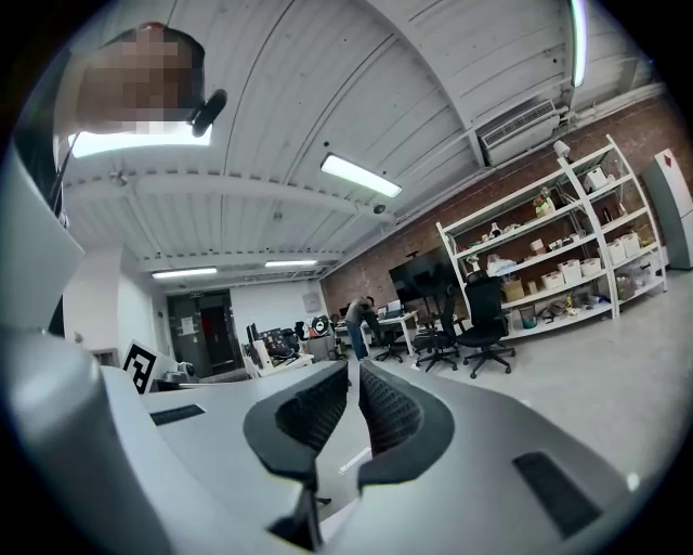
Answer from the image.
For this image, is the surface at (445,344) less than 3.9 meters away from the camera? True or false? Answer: true
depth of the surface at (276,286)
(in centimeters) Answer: 526.5 centimeters
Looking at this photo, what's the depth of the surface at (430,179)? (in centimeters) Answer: 260.2 centimeters
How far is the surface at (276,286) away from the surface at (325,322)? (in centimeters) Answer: 339.9 centimeters
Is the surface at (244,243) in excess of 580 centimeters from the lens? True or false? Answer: false
